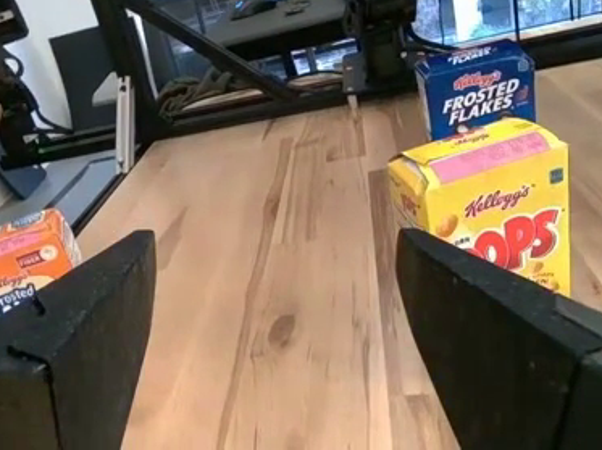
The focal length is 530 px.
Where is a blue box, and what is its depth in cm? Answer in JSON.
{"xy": [475, 81], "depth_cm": 37.5}
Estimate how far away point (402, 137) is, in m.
0.584
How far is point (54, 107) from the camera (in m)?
3.647
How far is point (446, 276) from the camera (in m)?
0.085
